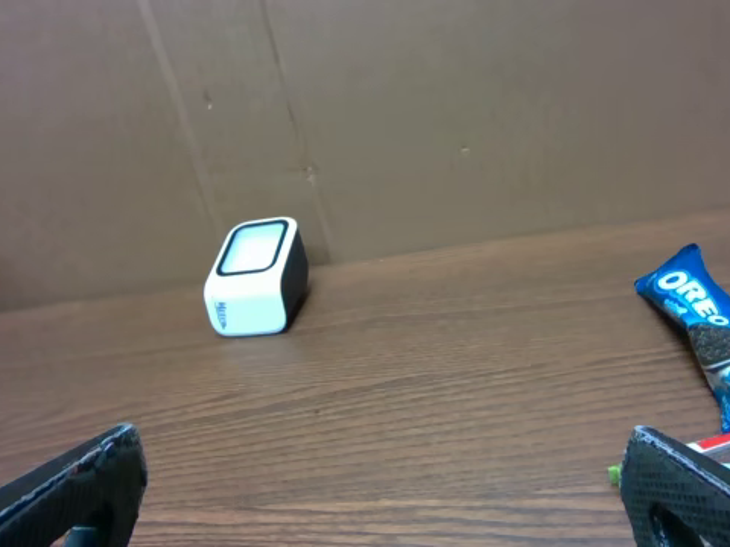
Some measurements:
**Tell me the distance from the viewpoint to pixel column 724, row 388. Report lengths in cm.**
Its depth is about 30 cm.

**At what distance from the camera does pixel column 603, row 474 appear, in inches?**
Maybe 11 in.

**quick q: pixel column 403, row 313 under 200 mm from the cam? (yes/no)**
No

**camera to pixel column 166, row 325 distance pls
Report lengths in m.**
Its depth is about 0.61 m.

